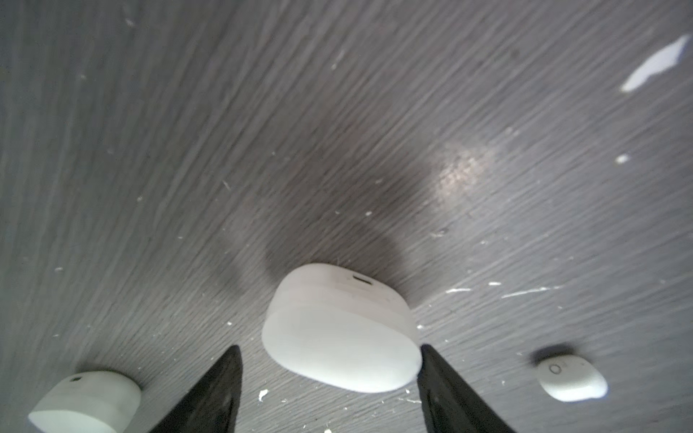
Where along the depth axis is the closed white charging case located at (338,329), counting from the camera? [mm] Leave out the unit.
80

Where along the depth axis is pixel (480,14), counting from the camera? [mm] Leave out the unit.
58

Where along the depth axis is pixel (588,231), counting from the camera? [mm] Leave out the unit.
82

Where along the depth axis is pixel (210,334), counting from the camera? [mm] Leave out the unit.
131

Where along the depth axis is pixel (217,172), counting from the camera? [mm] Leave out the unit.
84

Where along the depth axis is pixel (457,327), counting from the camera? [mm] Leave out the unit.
110

